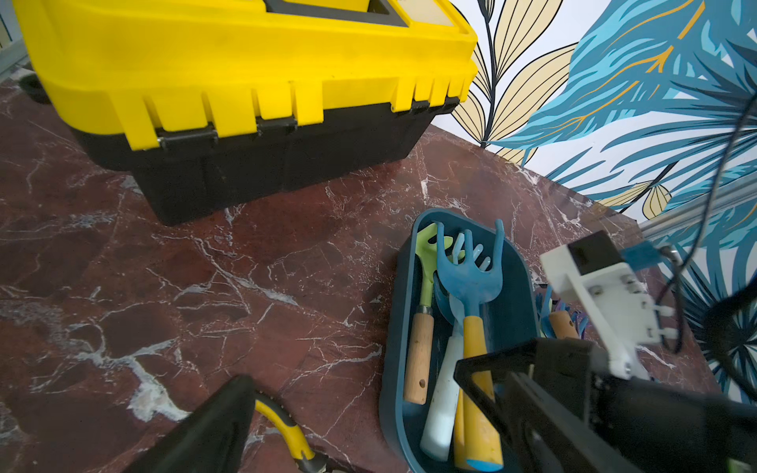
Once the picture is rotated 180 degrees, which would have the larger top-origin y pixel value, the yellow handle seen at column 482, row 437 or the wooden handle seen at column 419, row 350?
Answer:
the wooden handle
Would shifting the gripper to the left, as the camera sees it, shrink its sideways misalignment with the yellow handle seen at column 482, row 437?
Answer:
no
